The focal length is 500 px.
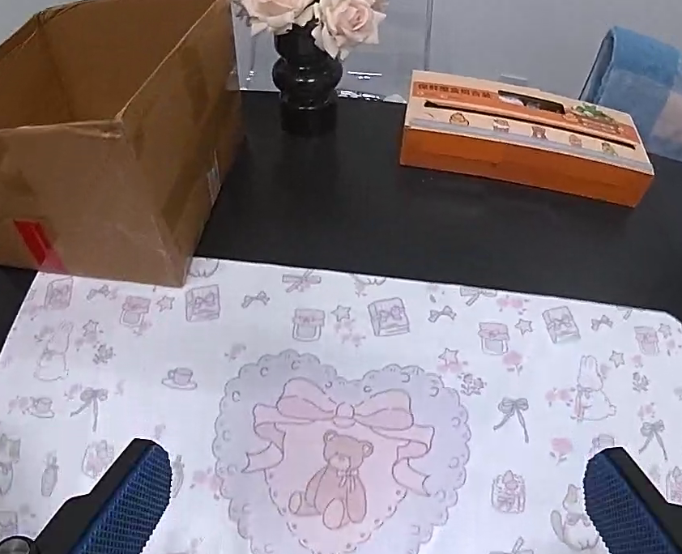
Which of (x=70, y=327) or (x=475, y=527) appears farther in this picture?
(x=70, y=327)

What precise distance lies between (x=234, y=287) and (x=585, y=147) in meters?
0.47

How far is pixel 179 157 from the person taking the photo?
1.515ft

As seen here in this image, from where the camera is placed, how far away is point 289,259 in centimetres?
54.7

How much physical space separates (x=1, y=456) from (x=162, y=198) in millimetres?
314

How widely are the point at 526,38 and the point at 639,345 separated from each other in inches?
44.72

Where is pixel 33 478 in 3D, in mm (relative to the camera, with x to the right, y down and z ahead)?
(-305, 189, 392)

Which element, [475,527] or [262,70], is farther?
[262,70]

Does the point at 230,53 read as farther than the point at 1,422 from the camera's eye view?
Yes

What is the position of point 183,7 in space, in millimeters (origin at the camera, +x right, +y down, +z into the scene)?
(-194, -326, 522)

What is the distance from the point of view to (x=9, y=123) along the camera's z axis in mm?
536

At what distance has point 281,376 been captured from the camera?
0.47m

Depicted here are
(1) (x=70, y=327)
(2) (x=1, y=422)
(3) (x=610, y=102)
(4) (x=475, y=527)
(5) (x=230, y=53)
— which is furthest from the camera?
(3) (x=610, y=102)

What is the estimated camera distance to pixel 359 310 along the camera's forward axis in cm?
51.0

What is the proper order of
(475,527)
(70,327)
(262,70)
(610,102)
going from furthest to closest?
(262,70) > (610,102) > (70,327) > (475,527)

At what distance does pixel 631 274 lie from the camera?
543 millimetres

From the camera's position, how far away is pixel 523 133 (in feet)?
1.92

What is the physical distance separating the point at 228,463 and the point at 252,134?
45.1 cm

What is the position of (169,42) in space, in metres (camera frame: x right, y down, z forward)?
(-0.222, -0.300, 0.564)

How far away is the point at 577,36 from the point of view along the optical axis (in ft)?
4.06

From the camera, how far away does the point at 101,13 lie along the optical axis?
53.0 cm

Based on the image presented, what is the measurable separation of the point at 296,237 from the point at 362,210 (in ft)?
0.28

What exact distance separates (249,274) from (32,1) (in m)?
1.51
